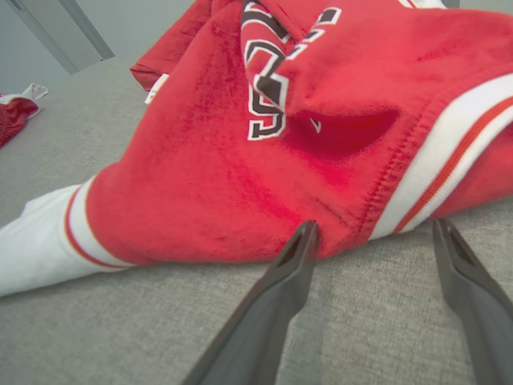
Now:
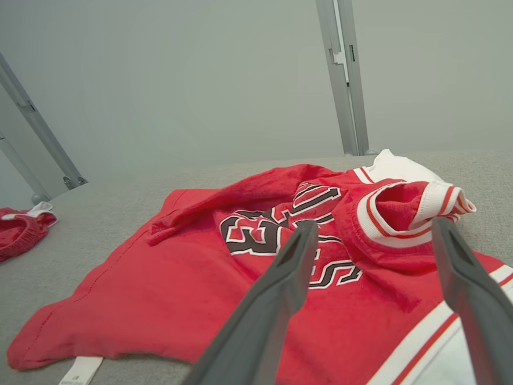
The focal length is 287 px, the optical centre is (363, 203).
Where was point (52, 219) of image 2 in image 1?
[33, 107]
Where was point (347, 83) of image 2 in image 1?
out of view
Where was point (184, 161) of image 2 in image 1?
hidden
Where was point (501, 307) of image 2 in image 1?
on the gripper
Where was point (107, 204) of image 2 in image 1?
[96, 89]
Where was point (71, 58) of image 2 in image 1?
out of view
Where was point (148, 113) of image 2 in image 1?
out of view
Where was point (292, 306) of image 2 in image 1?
on the gripper
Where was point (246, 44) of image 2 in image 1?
out of view
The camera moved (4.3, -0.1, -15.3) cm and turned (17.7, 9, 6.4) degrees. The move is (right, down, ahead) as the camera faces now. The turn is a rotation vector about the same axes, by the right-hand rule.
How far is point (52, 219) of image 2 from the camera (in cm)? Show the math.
In image 1: (33, 107)
Lens distortion: too large to triangulate
Estimated depth ~ 39.9 cm
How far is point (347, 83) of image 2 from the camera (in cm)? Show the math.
In image 1: out of view, so can't triangulate
Estimated depth ~ 71.3 cm
